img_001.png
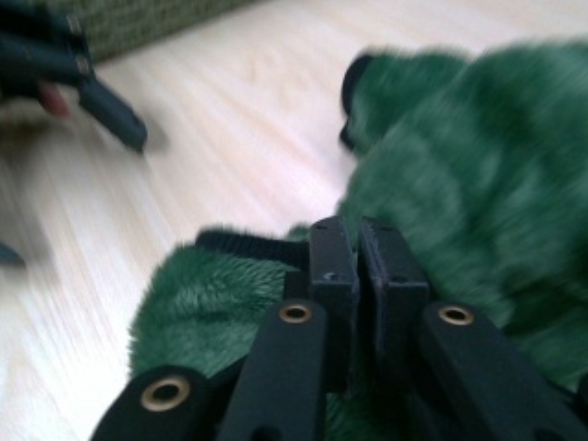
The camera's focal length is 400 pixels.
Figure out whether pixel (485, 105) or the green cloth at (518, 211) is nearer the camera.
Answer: Looks like the green cloth at (518, 211).
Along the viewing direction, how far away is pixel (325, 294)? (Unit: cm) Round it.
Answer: Approximately 8 centimetres.
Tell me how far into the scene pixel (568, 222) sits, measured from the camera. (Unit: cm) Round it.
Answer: 11 centimetres.
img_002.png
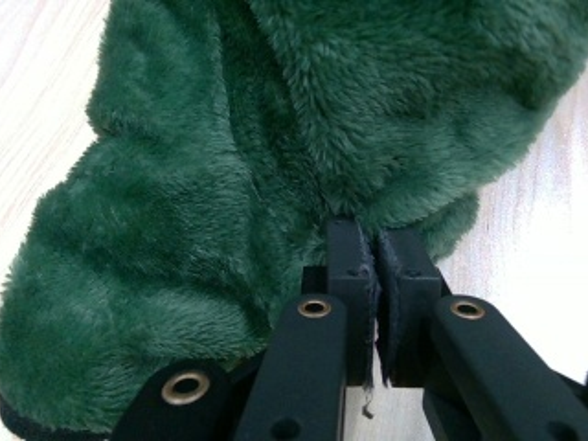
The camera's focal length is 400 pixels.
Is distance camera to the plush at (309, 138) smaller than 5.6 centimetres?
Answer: no
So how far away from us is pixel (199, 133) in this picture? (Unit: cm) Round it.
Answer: The depth is 10 centimetres.
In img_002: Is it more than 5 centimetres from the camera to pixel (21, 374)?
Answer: yes
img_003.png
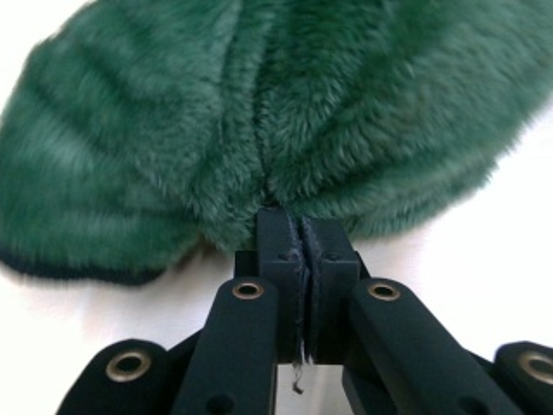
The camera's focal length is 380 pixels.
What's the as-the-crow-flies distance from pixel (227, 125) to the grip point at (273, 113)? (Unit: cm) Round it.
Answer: About 1 centimetre, straight-line.
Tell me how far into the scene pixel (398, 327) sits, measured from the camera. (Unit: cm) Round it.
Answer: Roughly 6 centimetres.
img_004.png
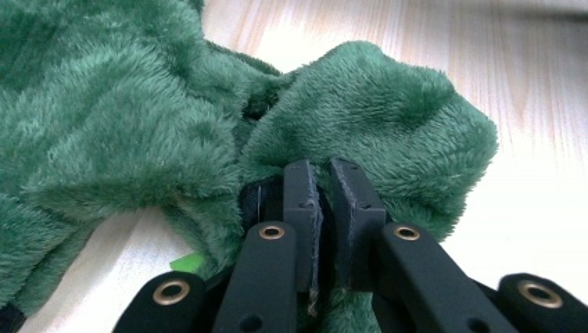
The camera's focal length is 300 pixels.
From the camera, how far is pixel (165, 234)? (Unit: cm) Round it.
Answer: It's about 10 centimetres away.
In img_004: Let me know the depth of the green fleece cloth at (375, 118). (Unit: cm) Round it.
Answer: 10 centimetres, roughly.
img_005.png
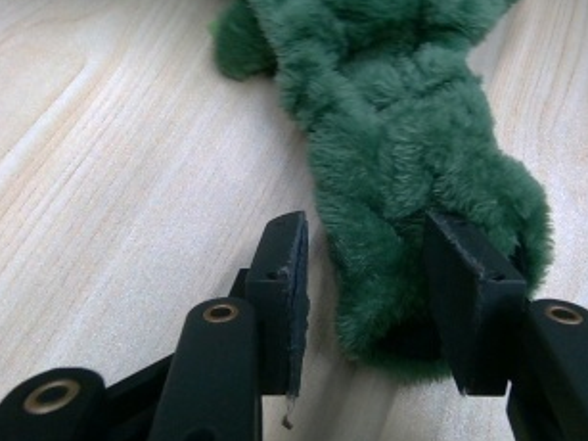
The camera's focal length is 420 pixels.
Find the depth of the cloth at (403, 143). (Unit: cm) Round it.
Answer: I'd say 9 centimetres.
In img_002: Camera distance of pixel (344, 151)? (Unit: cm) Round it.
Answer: It's about 9 centimetres away.
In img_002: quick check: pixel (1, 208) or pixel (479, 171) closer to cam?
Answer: Pixel (479, 171) is nearer.
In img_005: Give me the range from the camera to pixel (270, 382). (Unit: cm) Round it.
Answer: The camera is 7 centimetres from pixel (270, 382).
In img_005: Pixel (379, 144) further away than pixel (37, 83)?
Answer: no
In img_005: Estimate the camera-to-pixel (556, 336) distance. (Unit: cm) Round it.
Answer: Roughly 6 centimetres from the viewpoint.
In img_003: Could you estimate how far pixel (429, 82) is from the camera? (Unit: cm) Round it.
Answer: The depth is 8 centimetres.
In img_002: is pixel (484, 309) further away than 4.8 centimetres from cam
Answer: yes
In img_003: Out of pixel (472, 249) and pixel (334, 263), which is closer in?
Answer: Pixel (334, 263) is closer to the camera.
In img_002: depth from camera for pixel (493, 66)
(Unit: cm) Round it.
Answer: Around 8 centimetres.
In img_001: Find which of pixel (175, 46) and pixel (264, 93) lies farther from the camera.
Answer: Pixel (175, 46) sits farther back.
